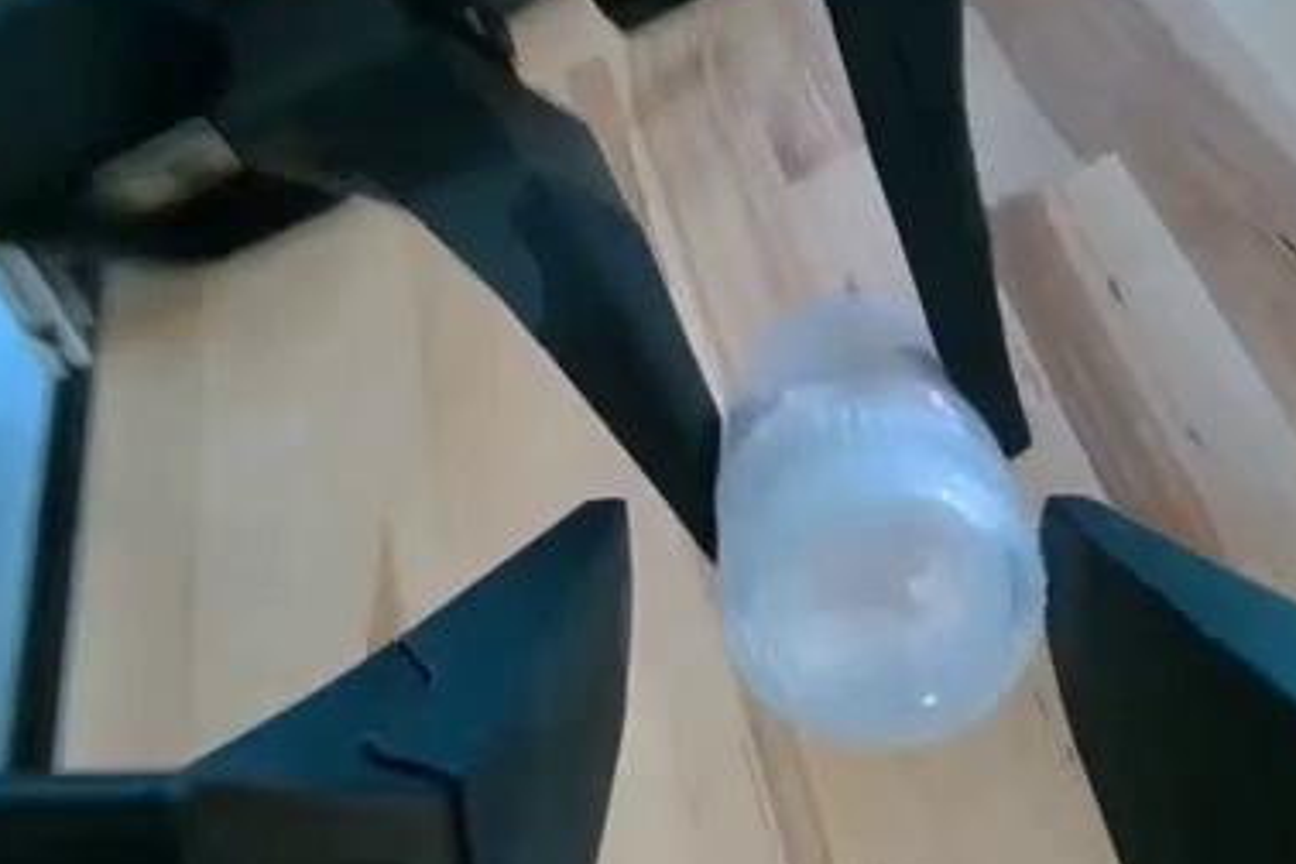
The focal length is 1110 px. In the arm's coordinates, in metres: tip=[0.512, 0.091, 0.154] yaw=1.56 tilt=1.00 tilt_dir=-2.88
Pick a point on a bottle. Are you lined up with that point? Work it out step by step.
Bottle: pixel (879, 567)
Spot straight below the gripper: (887, 579)
Offset right in the picture ≈ 0.000 m
Offset up in the picture ≈ 0.002 m
Picture right, in the arm's axes = (cos(yaw), sin(yaw)) = (cos(1.56), sin(1.56)) = (0.011, 1.000)
Picture up, in the arm's axes = (-sin(yaw), cos(yaw)) = (-1.000, 0.011)
Move = offset right · picture right + offset up · picture up = 0.000 · (0.011, 1.000) + 0.002 · (-1.000, 0.011) = (-0.002, 0.000) m
Target = tip + move = (0.512, 0.091) + (-0.002, 0.000) = (0.510, 0.091) m
Distance to move = √((-0.002)² + 0.000²) = 0.002 m
Lined up (within 0.02 m)? 0.002 < 0.02, so yes
